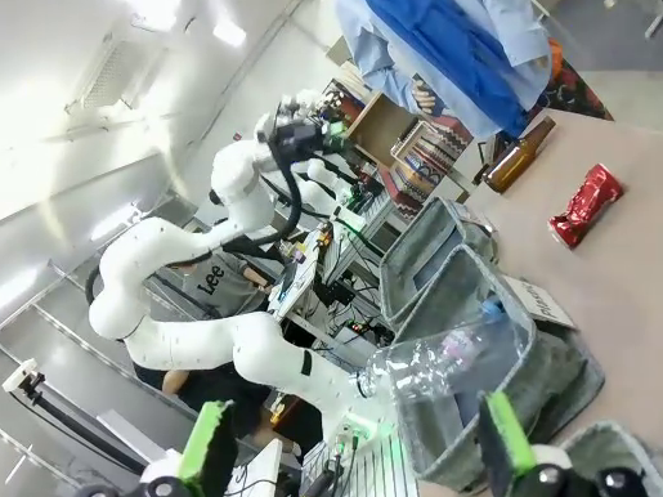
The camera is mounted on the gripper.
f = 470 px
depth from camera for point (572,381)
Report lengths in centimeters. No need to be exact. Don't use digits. forty-four centimetres
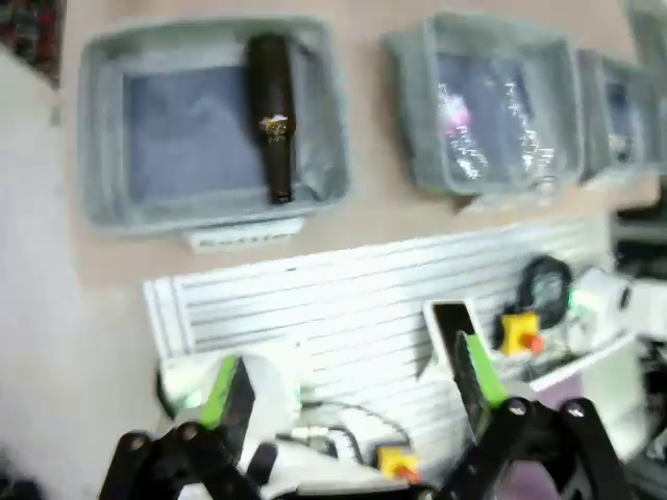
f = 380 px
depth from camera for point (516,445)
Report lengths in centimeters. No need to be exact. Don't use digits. eight centimetres
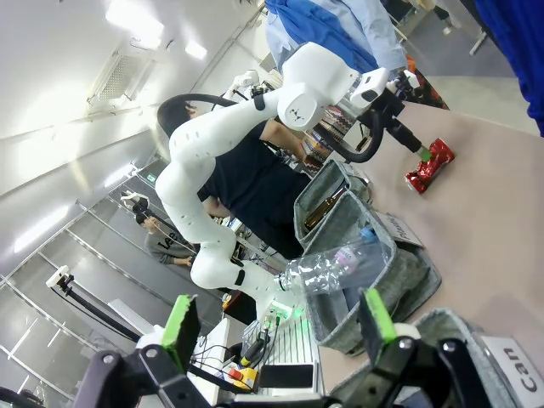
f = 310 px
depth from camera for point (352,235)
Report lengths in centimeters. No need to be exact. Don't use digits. seventy-one centimetres
